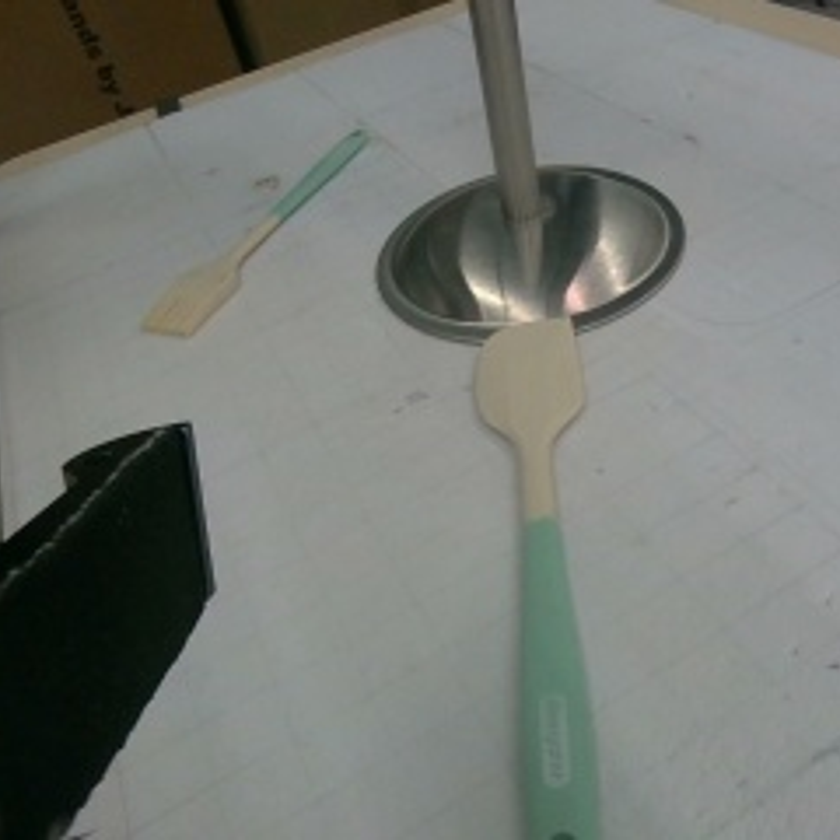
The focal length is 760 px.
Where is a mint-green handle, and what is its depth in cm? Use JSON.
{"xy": [561, 768], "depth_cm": 18.6}
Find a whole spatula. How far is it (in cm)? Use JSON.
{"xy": [530, 376], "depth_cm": 29.5}
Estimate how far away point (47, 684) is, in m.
0.062
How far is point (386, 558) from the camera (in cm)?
24.8
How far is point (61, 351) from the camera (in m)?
0.370
